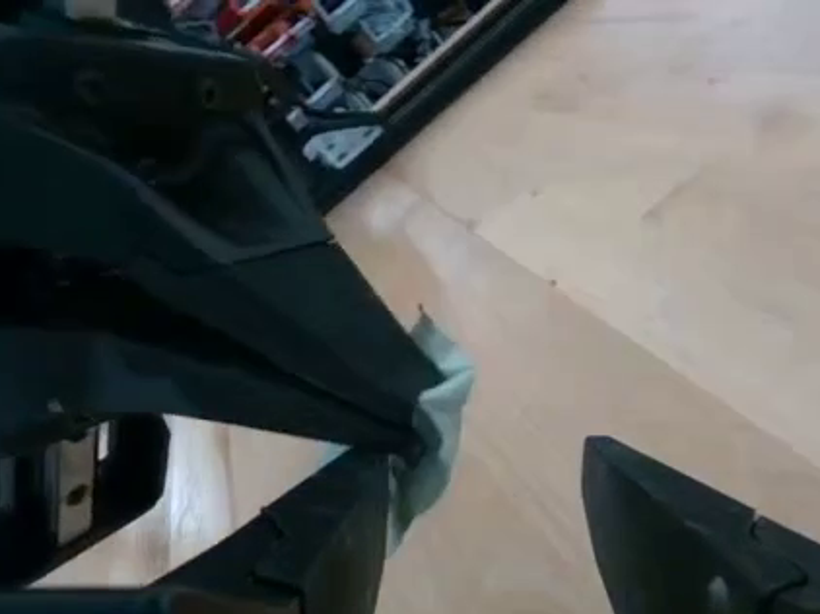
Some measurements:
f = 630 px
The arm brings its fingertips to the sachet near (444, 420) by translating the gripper 1 cm to the left, 1 cm up and 0 cm back.
